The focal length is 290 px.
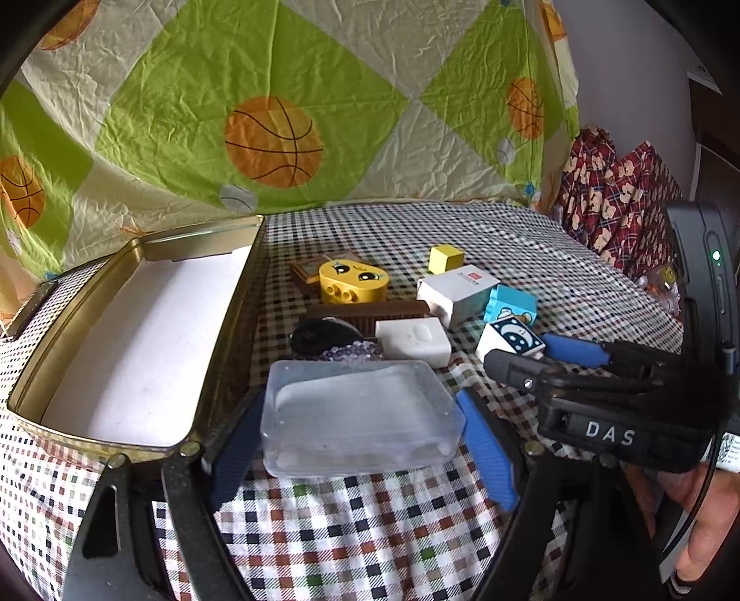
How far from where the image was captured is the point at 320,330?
161 mm

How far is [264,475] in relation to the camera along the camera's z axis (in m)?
0.129

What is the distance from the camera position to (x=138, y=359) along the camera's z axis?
0.177m

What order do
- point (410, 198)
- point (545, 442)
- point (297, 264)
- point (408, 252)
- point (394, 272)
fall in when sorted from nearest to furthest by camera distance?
point (545, 442)
point (297, 264)
point (394, 272)
point (408, 252)
point (410, 198)

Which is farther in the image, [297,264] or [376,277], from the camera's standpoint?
[297,264]

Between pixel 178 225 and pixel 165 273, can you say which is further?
pixel 178 225

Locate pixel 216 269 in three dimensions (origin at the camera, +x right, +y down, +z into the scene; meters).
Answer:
(-0.168, -0.054, 0.295)

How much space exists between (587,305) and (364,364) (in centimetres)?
31.4

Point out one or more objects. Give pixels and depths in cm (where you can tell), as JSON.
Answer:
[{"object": "clear plastic box", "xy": [360, 415]}, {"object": "gold tin", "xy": [138, 342], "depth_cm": 19.2}]

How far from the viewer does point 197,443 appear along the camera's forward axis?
0.234 ft

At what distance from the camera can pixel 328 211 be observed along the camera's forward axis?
0.468 metres

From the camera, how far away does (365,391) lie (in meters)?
0.114

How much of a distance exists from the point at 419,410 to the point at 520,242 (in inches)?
16.49

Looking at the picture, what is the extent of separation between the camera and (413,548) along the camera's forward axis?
9.9 cm

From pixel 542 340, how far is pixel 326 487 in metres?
0.168

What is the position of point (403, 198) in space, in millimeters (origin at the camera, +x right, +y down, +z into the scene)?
(82, -227, 509)

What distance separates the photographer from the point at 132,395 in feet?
0.485

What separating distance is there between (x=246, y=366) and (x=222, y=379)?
0.049 metres
